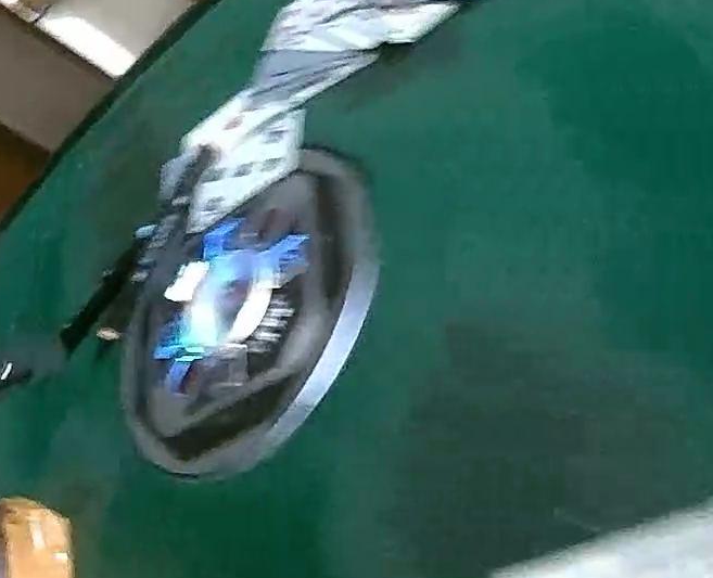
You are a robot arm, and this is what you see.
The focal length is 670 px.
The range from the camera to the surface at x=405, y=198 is 314 millimeters.
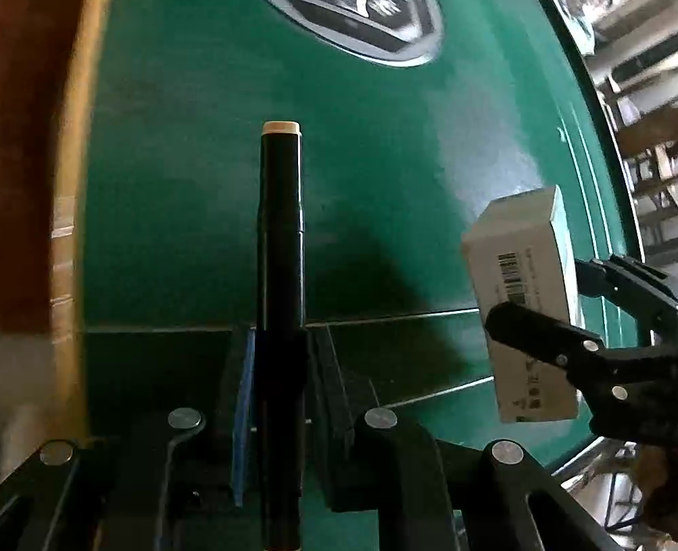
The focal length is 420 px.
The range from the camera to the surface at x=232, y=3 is 203 millimeters.
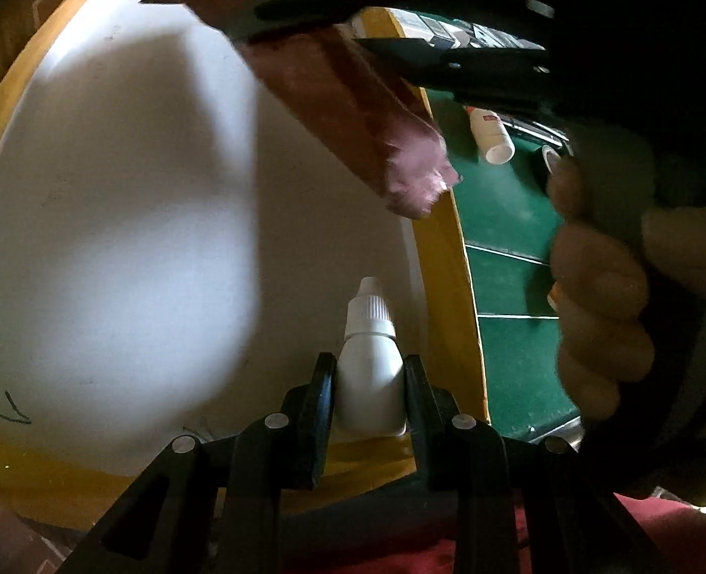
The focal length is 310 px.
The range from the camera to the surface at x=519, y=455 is 66 millimeters.
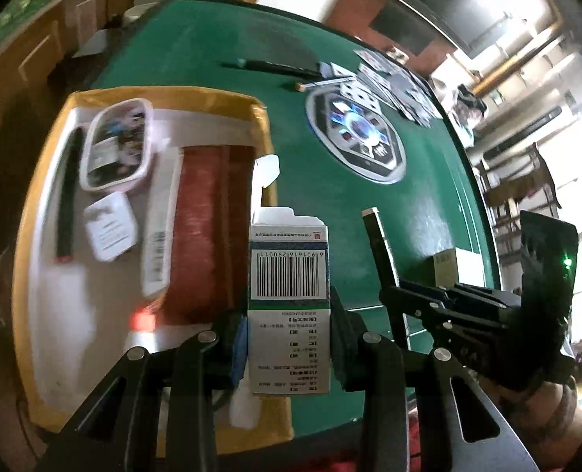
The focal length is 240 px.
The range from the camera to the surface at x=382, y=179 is 322 millimeters.
